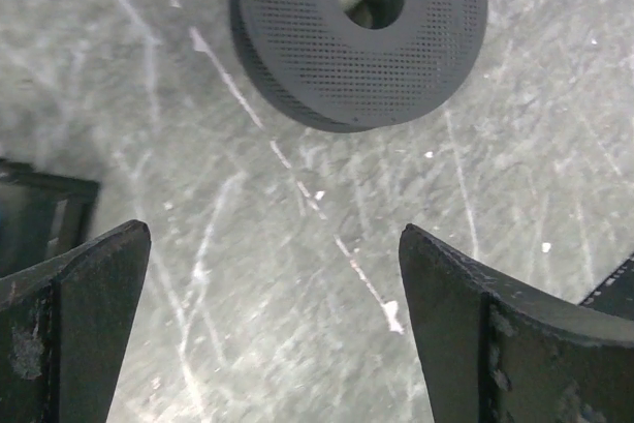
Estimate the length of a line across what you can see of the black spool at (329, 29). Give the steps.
True size: about 20.4 cm
Opposite edges: (231, 29), (484, 29)
Apparent size = 484 - 231 = 253 px
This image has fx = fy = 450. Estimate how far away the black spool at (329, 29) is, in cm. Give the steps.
Depth = focal length * true size / apparent size = 450 * 20.4 / 253 = 36.3 cm
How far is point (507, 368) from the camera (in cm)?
7.5
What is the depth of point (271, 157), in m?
0.383
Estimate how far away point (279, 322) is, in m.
0.387
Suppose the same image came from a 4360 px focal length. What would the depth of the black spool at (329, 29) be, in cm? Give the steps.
Depth = focal length * true size / apparent size = 4360 * 20.4 / 253 = 351.6 cm
